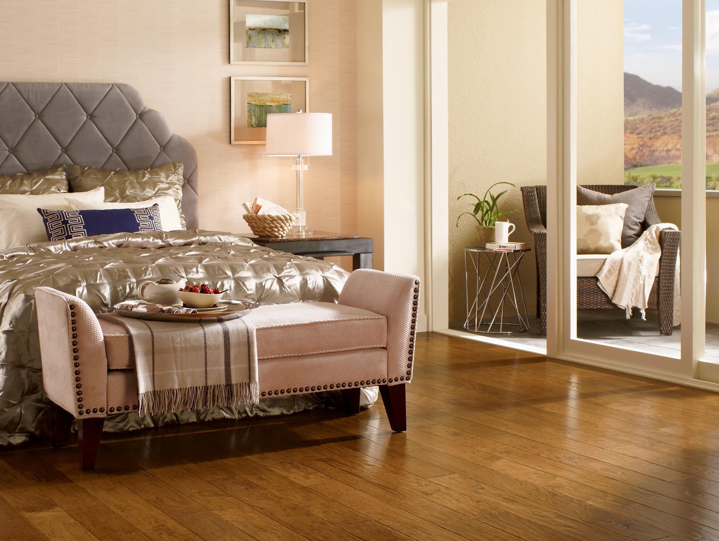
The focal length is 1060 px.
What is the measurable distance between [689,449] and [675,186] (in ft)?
5.48

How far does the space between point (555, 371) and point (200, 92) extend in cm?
259

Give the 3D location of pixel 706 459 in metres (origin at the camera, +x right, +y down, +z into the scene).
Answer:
(1.17, 0.64, 3.62)

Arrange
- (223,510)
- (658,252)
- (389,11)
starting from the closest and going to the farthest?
(223,510)
(658,252)
(389,11)

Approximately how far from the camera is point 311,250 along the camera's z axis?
5680 mm

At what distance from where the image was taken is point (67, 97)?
18.8 ft

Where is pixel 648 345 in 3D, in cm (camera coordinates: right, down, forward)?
(139, 36, 520)

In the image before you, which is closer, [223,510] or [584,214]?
[223,510]

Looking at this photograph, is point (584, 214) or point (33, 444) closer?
point (33, 444)

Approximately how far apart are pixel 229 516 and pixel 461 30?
14.7ft

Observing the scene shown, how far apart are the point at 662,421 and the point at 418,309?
1212mm

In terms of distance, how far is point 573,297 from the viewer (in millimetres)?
5659

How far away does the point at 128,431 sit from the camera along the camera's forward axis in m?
4.10

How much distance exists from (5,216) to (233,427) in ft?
5.57

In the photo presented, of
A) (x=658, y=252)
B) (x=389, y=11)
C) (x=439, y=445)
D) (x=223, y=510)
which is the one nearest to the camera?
(x=223, y=510)

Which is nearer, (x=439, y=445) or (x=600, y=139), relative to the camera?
(x=439, y=445)

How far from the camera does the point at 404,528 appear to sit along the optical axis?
2.93 m

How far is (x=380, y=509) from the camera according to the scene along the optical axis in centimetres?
310

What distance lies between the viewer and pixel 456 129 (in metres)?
6.85

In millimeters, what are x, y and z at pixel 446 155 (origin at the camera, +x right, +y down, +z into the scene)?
(531, -706, 6610)

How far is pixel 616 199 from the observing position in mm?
5419

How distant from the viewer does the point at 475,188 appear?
689 cm

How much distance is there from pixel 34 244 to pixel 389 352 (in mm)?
1779
